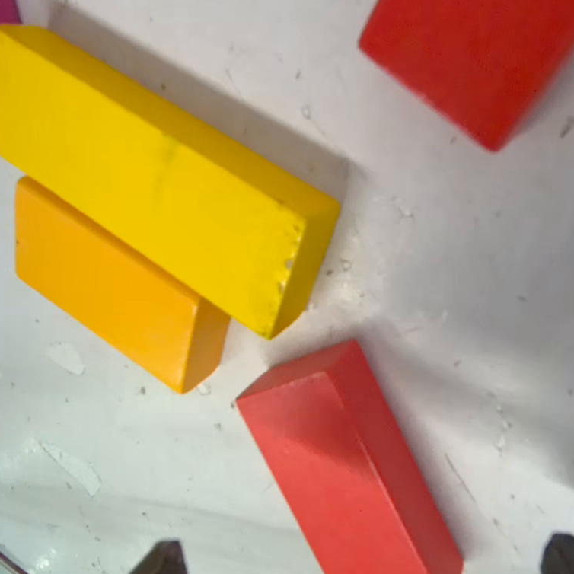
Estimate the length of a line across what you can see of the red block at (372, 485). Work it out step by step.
Real size ≈ 3.3 cm
Edge pixels: (298, 522), (417, 463)
Size in the image = sqrt((417 - 298)^2 + (522 - 463)^2) = 133 px
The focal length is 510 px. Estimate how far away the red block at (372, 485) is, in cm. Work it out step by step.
Depth = focal length * real size / size in the image = 510 * 3.3 / 133 = 12.7 cm
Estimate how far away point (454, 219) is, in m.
0.102
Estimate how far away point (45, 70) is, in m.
0.115
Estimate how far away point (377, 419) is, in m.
0.118
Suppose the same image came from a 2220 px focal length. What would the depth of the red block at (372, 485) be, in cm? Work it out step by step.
Depth = focal length * real size / size in the image = 2220 * 3.3 / 133 = 55.1 cm
